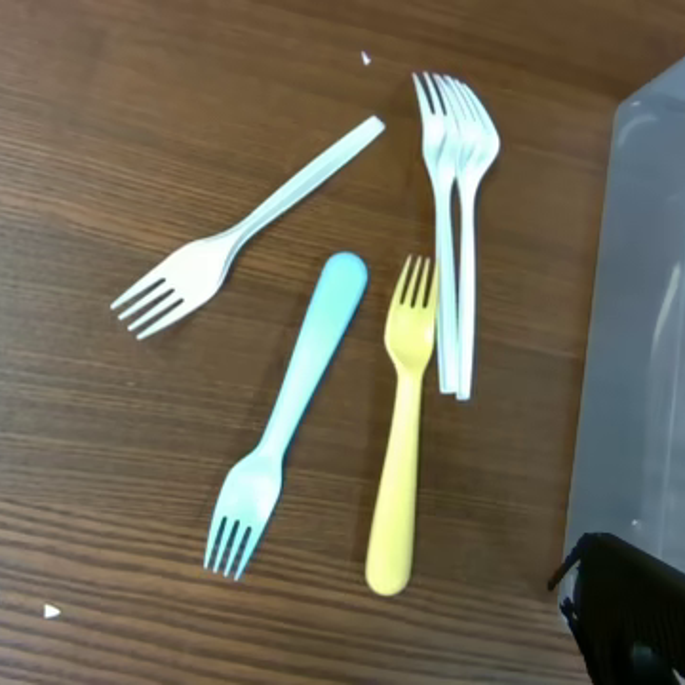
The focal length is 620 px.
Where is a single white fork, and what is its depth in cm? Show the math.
Pixel: (244, 227)
Edge pixels: (128, 325), (383, 126)
Apparent size = sqrt((383 - 128)^2 + (325 - 126)^2) = 323 px
Real size: about 16.2 cm
Depth = focal length * real size / apparent size = 620 * 16.2 / 323 = 31.1 cm
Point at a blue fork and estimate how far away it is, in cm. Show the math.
Pixel: (288, 411)
Edge pixels: (218, 572), (349, 251)
Apparent size = sqrt((349 - 218)^2 + (572 - 251)^2) = 347 px
Real size: about 16.1 cm
Depth = focal length * real size / apparent size = 620 * 16.1 / 347 = 28.8 cm
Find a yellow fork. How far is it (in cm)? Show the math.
Pixel: (398, 429)
Edge pixels: (388, 596), (416, 257)
Apparent size = sqrt((416 - 388)^2 + (596 - 257)^2) = 340 px
Real size: about 16.3 cm
Depth = focal length * real size / apparent size = 620 * 16.3 / 340 = 29.7 cm
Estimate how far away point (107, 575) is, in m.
0.267
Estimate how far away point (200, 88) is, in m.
0.299
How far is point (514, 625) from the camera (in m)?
0.302
